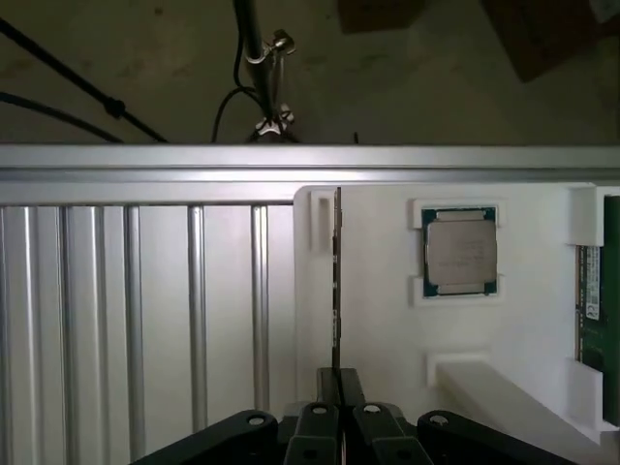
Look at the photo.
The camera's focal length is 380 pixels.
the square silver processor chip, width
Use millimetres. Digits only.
43

